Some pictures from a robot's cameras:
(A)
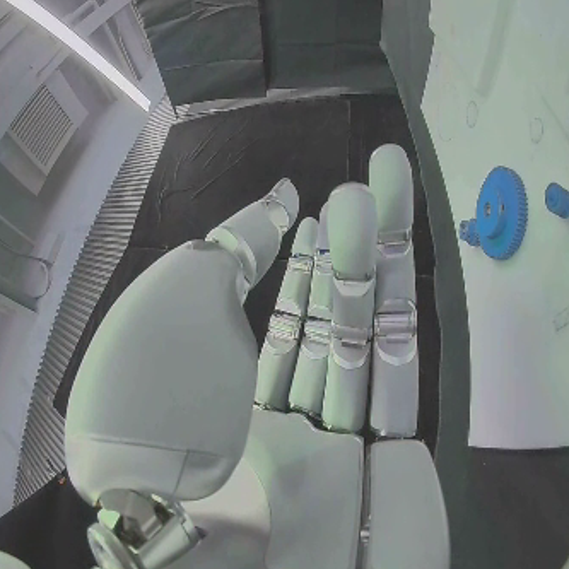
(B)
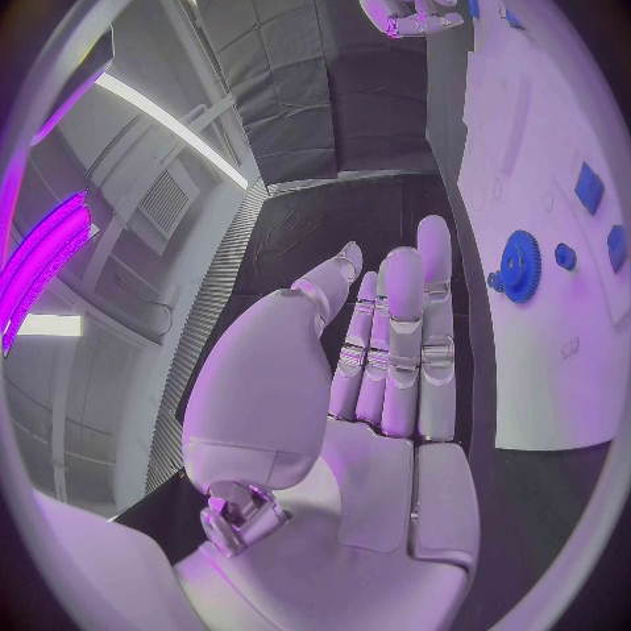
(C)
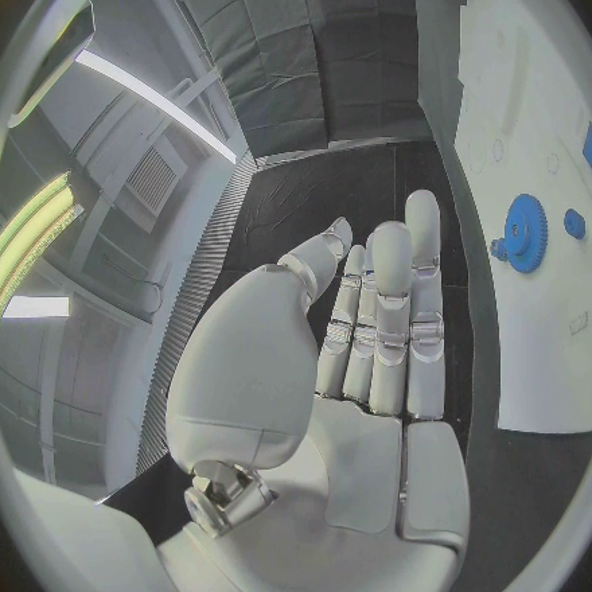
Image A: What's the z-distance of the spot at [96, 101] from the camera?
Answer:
Approximately 149.5 centimeters
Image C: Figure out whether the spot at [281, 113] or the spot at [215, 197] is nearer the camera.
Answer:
The spot at [281, 113]
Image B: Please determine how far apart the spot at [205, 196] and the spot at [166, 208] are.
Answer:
Approximately 62.7 centimeters
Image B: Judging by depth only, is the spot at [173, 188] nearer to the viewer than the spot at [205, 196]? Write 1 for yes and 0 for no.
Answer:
1
